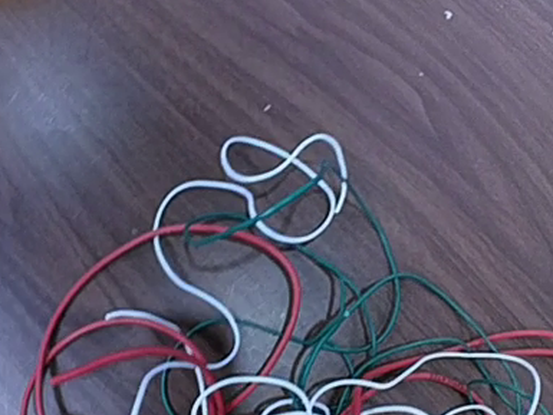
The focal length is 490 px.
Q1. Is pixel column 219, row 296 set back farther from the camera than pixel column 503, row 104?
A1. Nope

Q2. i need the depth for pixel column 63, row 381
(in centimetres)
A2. 19.5 cm

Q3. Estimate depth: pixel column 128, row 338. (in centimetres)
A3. 20.5 cm

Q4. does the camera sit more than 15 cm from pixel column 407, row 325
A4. Yep

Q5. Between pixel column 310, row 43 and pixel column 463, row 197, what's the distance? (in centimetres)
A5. 11.5 cm

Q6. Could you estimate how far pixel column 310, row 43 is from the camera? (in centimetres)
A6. 25.7 cm

